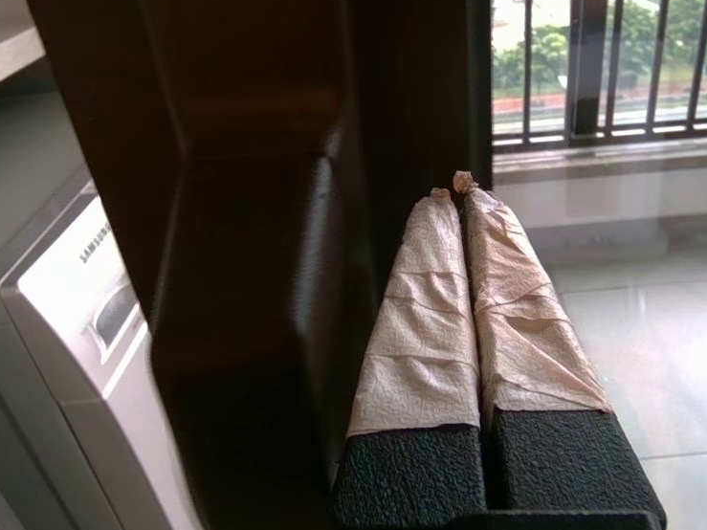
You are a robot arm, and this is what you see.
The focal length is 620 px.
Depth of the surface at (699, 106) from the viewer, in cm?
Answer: 175.4 centimetres
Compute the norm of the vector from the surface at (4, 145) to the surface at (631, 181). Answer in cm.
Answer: 157.0 centimetres
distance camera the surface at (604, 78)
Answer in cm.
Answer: 174.0 centimetres
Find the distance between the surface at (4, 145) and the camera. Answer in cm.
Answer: 82.6 centimetres
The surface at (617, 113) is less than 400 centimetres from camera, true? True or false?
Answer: True
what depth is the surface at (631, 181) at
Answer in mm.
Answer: 1754 millimetres
